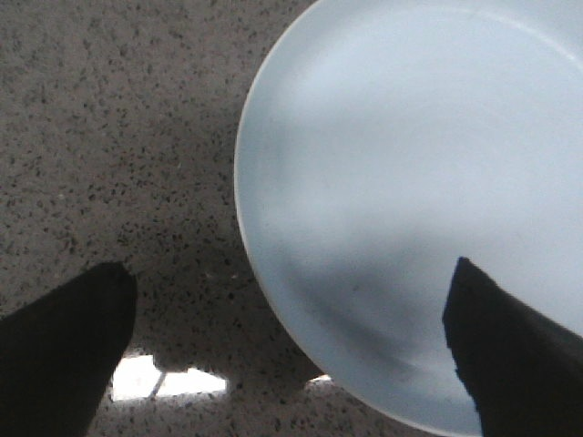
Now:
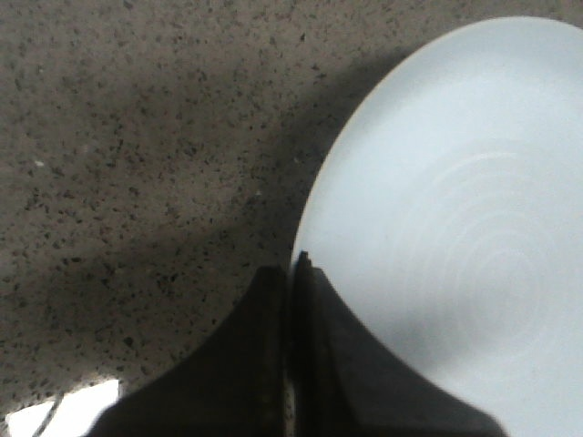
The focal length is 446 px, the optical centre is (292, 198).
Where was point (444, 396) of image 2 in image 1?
on the gripper
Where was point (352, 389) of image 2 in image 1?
on the gripper
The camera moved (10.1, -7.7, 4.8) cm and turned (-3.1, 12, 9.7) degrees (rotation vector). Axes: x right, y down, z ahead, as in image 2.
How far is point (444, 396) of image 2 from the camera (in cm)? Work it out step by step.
In image 1: it moves with the camera, so can't triangulate
Estimated depth: about 6.6 cm
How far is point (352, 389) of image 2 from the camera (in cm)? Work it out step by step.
In image 1: it moves with the camera, so can't triangulate
Estimated depth: about 6.7 cm
